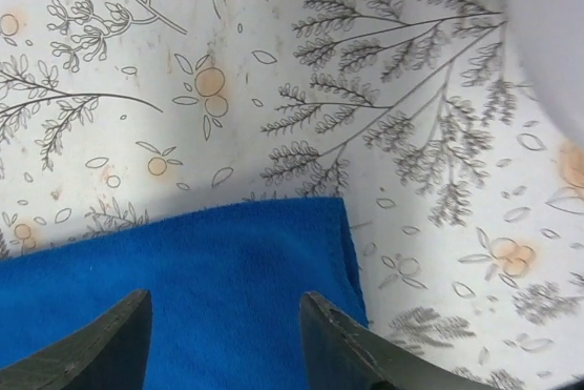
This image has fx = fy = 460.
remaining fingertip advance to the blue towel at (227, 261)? 42mm
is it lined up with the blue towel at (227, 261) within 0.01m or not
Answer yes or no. no
